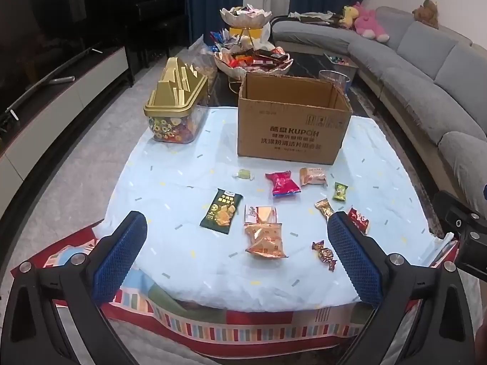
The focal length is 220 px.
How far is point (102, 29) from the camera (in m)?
1.45
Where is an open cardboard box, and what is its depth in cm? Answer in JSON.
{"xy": [293, 129], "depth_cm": 44.1}
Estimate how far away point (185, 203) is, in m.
0.41
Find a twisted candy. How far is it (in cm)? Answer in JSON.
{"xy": [325, 255], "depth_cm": 31.8}
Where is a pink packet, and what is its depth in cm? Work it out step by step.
Pixel: (282, 183)
Edge pixels: (281, 171), (285, 195)
Apparent size = √((285 - 281)² + (195 - 171)²) = 24 px
Physical size ≈ 4.9 cm
Depth = focal length · physical size / apparent size = 220 · 4.9 / 24 = 44.9 cm
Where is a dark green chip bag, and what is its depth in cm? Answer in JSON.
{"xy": [221, 207], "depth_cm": 40.0}
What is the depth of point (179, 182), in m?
0.45
